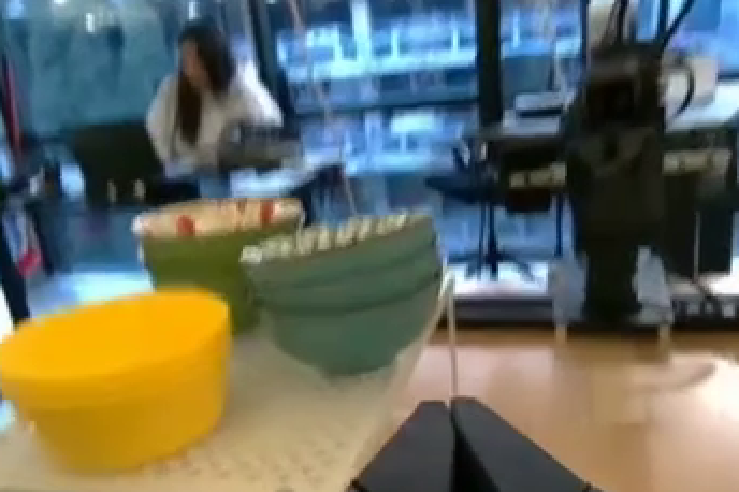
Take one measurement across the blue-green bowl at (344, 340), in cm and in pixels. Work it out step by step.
Actual span ≈ 8.8 cm
Edges: (277, 345), (429, 320)
Span in the image = sqrt((429 - 277)^2 + (345 - 320)^2) = 154 px
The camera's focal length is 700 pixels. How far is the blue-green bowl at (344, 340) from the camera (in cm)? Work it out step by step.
Depth = focal length * actual span / span in the image = 700 * 8.8 / 154 = 40.0 cm
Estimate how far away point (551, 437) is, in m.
0.58
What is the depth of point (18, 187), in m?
2.33
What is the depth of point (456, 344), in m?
0.76
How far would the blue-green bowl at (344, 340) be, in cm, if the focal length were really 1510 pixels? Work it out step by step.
Depth = focal length * actual span / span in the image = 1510 * 8.8 / 154 = 86.3 cm
